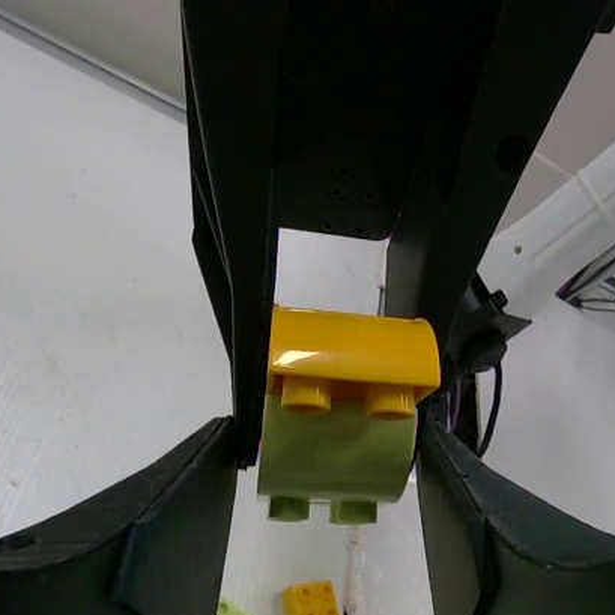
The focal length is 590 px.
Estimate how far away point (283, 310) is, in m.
0.112
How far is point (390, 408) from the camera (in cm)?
11.1
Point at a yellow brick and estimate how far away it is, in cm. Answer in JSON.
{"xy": [307, 602], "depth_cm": 39.8}
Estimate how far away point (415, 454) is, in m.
0.133
